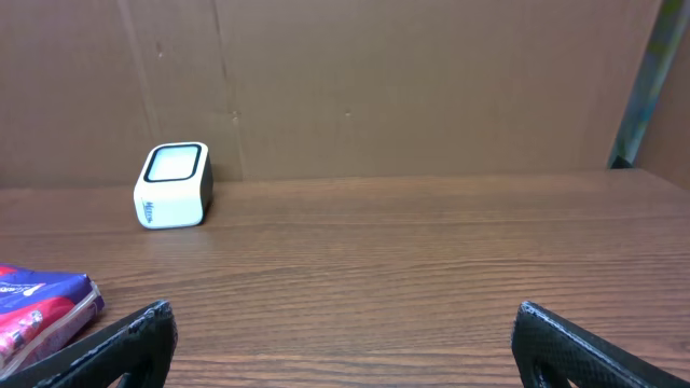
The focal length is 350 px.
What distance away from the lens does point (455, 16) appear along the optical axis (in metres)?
0.532

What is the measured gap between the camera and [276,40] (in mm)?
546

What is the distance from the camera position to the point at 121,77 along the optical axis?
0.568 m

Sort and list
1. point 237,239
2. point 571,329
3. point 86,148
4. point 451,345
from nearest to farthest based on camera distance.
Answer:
1. point 571,329
2. point 451,345
3. point 237,239
4. point 86,148

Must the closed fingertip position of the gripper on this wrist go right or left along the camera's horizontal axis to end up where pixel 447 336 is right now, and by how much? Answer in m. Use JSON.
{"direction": "right", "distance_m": 0.095}

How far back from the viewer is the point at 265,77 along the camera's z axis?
57.0 centimetres

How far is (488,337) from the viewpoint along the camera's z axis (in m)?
0.309

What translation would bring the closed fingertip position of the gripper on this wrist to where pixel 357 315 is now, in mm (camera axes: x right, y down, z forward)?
(15, 83, 242)

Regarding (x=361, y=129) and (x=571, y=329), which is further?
(x=361, y=129)

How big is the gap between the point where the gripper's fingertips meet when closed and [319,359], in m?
0.227

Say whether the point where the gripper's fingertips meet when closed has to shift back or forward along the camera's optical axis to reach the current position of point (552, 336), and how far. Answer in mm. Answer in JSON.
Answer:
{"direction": "back", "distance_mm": 17}

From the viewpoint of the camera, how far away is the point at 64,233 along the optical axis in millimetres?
494

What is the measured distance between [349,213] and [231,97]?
282 mm

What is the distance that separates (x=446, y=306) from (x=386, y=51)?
398 millimetres

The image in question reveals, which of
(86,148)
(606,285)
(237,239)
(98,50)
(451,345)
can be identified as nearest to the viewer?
(451,345)

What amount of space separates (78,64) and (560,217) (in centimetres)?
77.8

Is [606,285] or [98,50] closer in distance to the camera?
[606,285]

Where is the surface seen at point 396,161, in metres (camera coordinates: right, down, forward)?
(0.098, -0.057, 0.634)

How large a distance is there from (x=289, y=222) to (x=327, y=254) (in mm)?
100

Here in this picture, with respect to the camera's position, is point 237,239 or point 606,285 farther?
point 237,239

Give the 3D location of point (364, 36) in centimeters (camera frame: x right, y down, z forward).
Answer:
(3.6, -24.4, 54.4)

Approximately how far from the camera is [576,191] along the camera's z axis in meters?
0.569

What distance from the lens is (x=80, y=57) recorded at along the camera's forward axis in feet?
1.822

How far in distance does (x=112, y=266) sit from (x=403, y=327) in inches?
13.78

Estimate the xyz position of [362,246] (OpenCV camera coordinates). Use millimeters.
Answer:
(26, 68, 444)

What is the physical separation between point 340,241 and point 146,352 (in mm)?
374

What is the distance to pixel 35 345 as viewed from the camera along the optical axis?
0.893 feet
